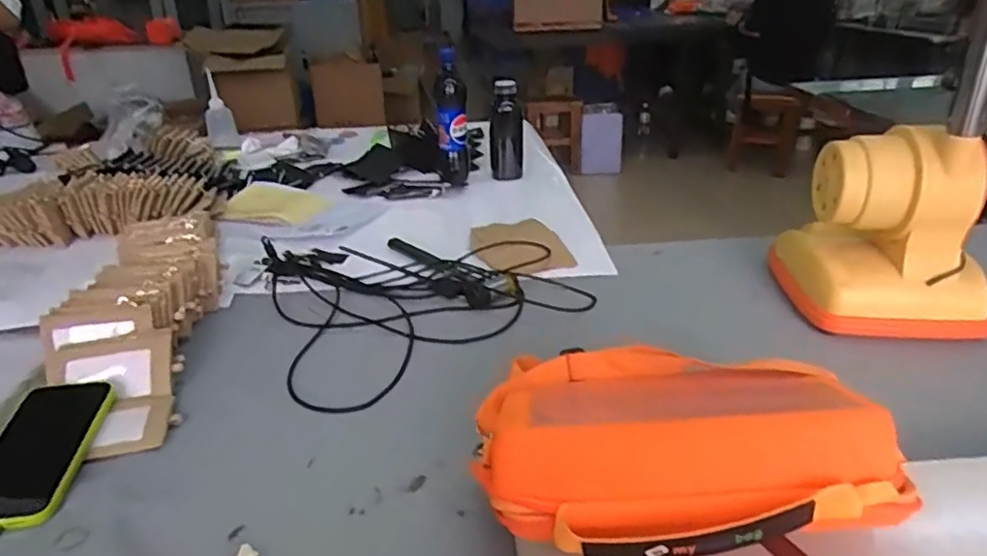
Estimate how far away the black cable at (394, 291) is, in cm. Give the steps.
Opposite edges: (269, 293), (597, 299)
True size ~ 42.5 cm
Size in the image = sqrt((597 - 269)**2 + (299 - 293)**2) = 328 px
Focal length ~ 650 px
Depth = focal length * true size / size in the image = 650 * 42.5 / 328 = 84.2 cm
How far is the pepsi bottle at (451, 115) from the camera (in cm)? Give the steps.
Opposite edges: (447, 44), (454, 186)
True size ~ 26.9 cm
Size in the image = sqrt((454 - 447)**2 + (186 - 44)**2) = 142 px
Depth = focal length * true size / size in the image = 650 * 26.9 / 142 = 123.1 cm
